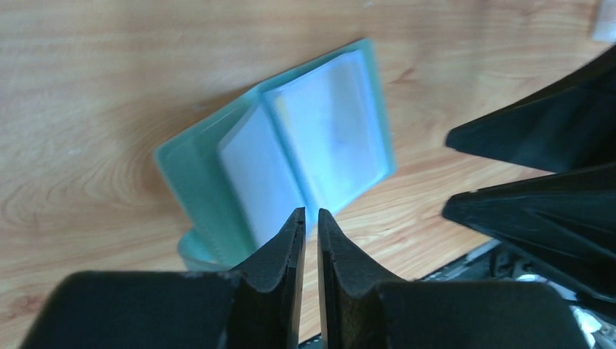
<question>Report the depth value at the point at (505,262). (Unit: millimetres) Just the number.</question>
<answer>395</answer>
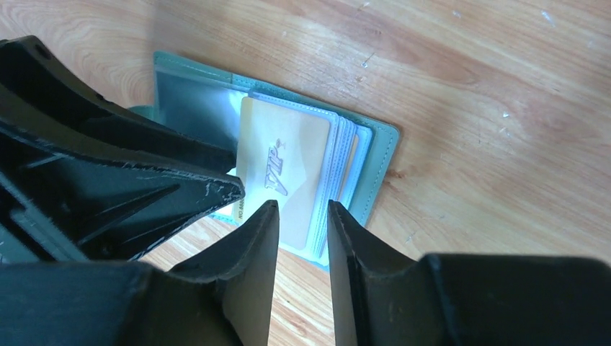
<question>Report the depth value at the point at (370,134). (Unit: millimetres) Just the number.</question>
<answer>159</answer>
